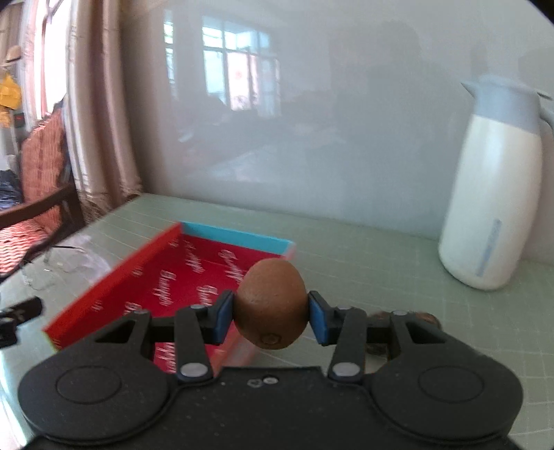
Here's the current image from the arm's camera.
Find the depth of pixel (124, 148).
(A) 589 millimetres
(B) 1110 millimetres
(A) 589 millimetres
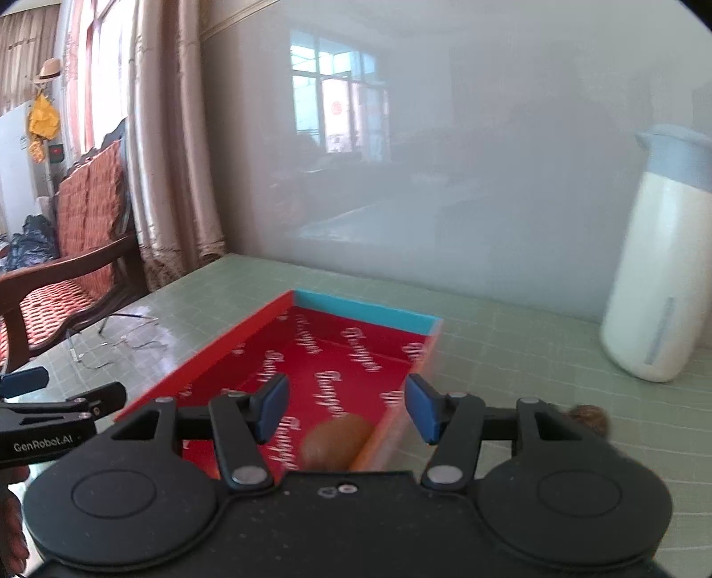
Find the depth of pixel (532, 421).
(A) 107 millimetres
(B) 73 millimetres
(B) 73 millimetres
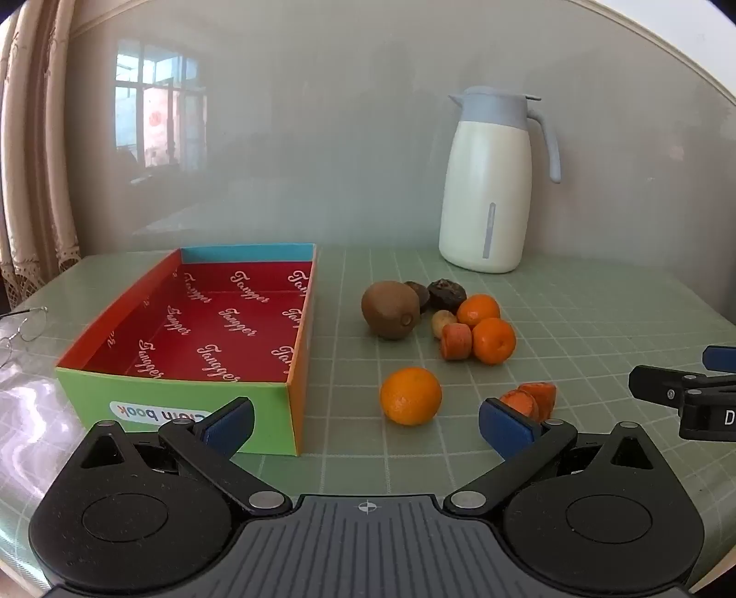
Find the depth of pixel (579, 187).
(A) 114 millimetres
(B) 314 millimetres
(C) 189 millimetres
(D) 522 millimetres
(D) 522 millimetres
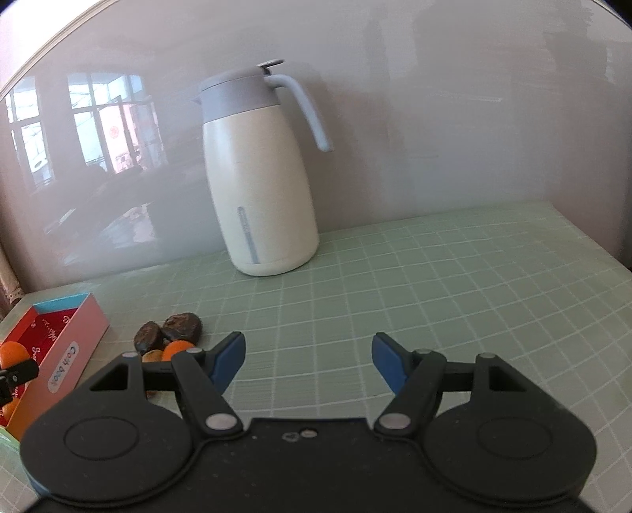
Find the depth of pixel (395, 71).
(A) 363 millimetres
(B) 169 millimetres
(A) 363 millimetres
